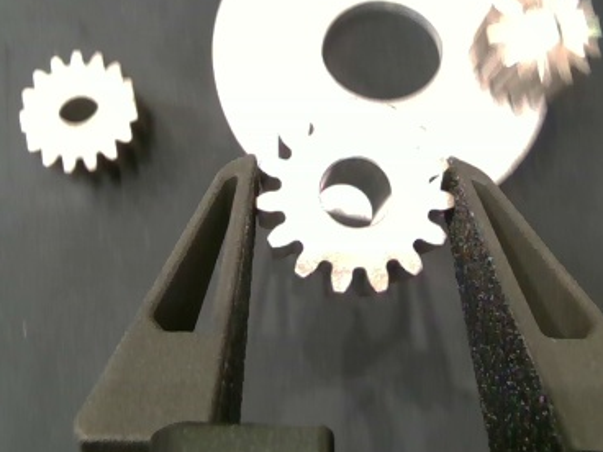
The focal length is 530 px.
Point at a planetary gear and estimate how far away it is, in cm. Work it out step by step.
Pixel: (81, 108)
Edges: (20, 121), (135, 102)
Apparent size = sqrt((135 - 20)^2 + (121 - 102)^2) = 117 px
Actual size ≈ 4.1 cm
Distance from the camera = focal length * actual size / apparent size = 530 * 4.1 / 117 = 18.6 cm
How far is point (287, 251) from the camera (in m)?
0.108
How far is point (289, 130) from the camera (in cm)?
11.3
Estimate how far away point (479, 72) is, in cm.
20.4
